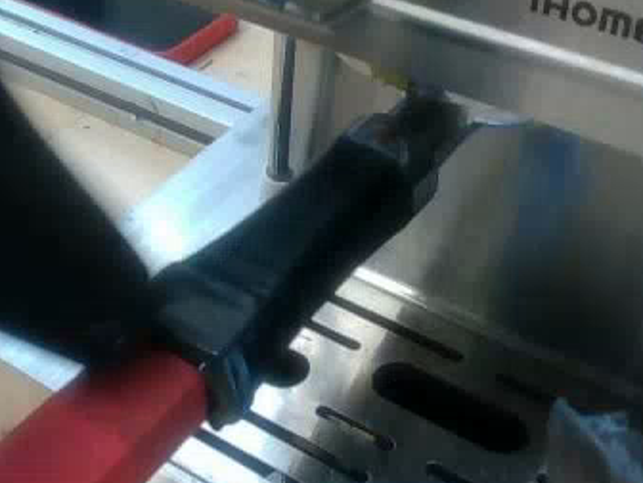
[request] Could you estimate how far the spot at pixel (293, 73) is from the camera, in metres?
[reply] around 0.401 metres
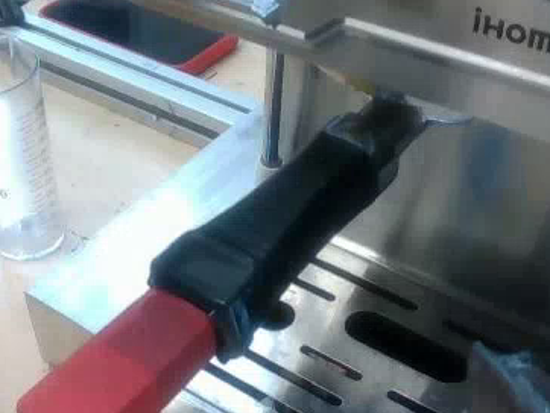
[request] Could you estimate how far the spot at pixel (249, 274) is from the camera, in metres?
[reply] around 0.227 metres
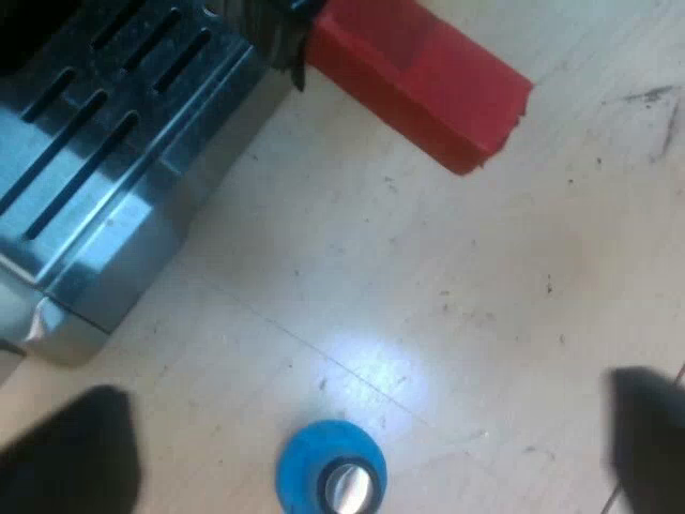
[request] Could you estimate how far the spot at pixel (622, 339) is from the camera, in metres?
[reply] around 0.340 metres
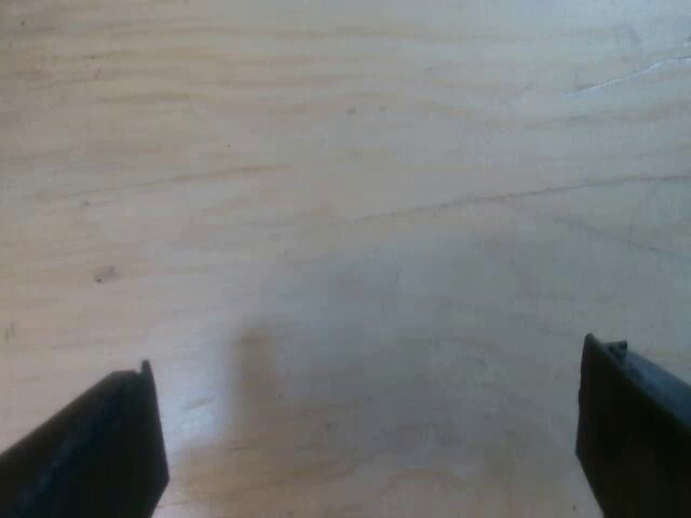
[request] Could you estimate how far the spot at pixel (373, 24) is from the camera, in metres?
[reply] around 0.177 metres
